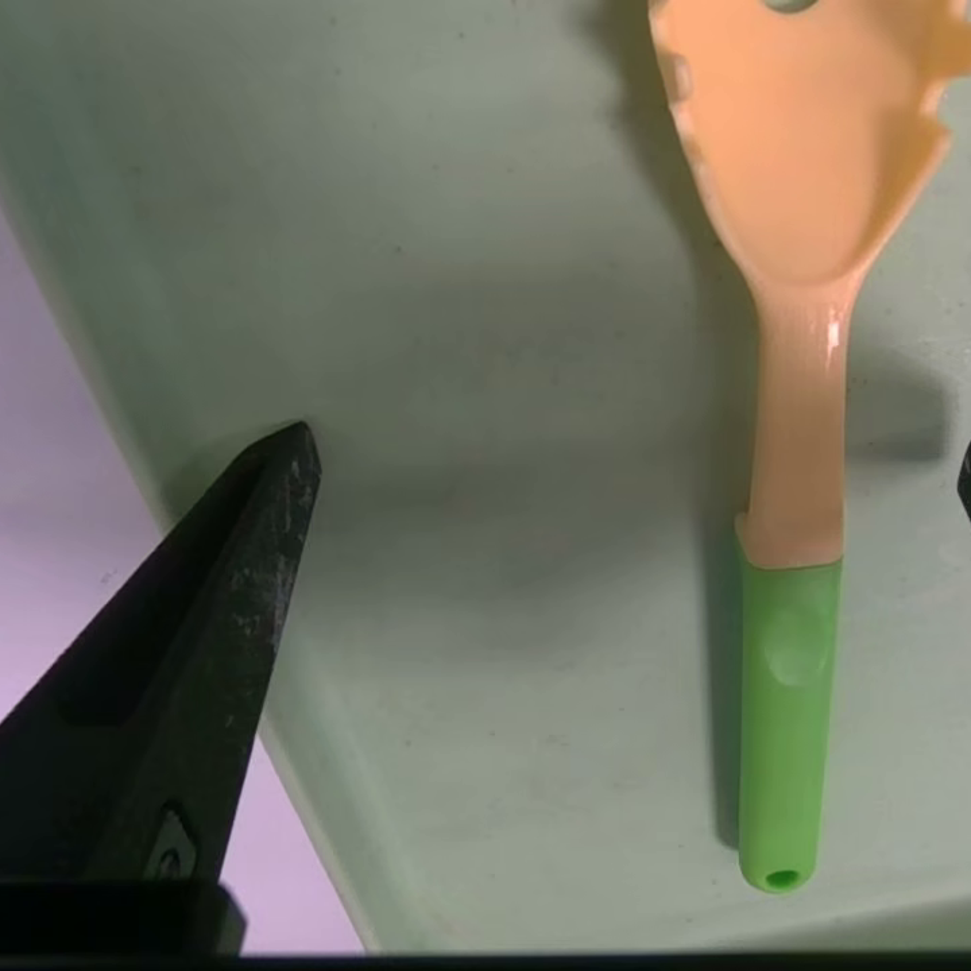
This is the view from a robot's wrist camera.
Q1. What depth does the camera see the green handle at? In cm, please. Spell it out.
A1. Twelve centimetres

